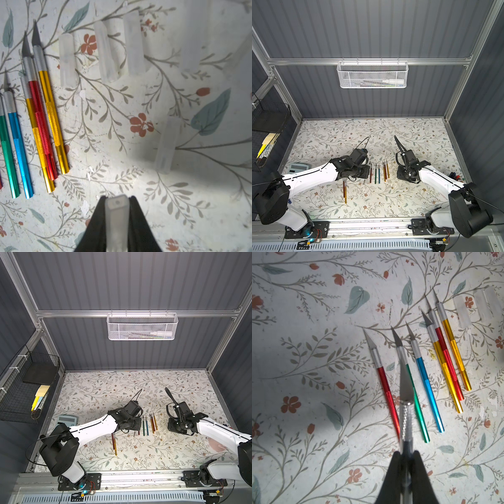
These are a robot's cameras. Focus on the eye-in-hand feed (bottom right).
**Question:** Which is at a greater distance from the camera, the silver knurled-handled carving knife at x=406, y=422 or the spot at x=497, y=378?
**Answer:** the spot at x=497, y=378

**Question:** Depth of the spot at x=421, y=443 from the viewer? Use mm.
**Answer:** about 169 mm

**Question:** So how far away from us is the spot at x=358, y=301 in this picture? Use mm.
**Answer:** about 161 mm

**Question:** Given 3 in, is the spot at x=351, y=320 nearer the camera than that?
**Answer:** no

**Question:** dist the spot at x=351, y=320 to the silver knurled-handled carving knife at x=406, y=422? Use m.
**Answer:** about 0.126 m

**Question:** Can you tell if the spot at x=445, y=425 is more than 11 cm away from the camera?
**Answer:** yes

